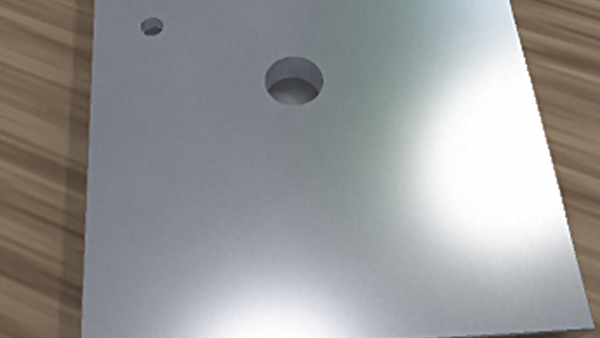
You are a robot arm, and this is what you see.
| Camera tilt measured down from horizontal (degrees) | 63 |
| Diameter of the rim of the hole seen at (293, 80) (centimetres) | 1.9 |
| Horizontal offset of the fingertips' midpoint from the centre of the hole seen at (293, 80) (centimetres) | 11.3 |
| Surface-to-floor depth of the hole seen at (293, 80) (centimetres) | 1.2 |
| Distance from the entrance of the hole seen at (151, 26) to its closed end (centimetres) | 0.5 |
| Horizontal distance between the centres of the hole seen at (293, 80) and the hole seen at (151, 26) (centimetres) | 5.3 |
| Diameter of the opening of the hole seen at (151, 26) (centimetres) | 0.8 |
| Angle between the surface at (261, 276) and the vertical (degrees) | 90 |
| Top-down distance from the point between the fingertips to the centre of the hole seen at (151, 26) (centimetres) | 14.2 |
